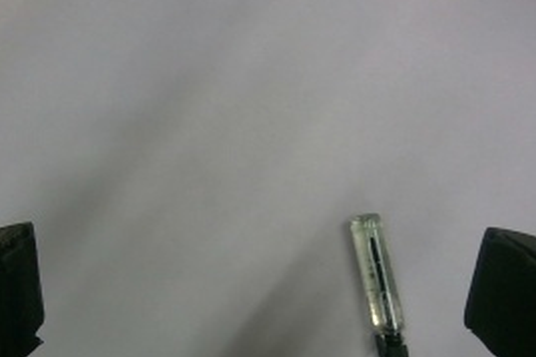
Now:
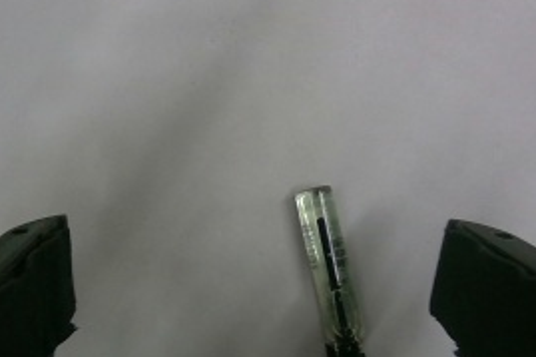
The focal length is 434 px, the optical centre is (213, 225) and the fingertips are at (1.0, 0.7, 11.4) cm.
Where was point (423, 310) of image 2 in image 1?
[458, 320]
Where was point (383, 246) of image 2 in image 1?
[425, 254]
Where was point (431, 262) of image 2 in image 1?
[469, 271]
